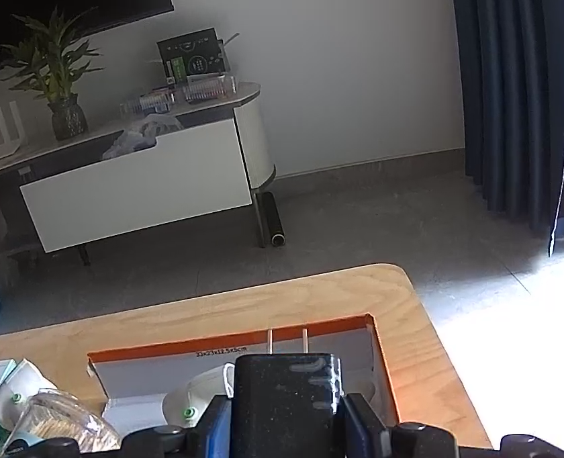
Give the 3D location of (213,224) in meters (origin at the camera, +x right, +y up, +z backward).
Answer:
(-0.229, 0.016, -1.691)

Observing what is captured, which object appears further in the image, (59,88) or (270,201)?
(270,201)

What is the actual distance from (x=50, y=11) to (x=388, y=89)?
3.739 feet

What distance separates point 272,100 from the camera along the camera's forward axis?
1.636 m

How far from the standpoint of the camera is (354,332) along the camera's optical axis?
359 millimetres

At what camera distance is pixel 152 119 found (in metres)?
1.269

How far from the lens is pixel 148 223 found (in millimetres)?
1301

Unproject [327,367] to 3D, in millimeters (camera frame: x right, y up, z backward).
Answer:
(12, -36, -127)

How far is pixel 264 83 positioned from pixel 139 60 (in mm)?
418

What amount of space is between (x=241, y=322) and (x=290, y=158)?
1315 mm

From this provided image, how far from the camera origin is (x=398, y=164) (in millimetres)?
1741

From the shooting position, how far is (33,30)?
1364 millimetres

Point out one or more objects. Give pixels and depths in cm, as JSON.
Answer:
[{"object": "black charger", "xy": [285, 421], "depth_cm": 11.6}]

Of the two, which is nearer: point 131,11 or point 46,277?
point 131,11

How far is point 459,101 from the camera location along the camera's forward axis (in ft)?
5.417

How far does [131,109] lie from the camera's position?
4.537 ft

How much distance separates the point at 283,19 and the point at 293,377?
5.139 feet

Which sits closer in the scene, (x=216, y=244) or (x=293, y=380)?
(x=293, y=380)
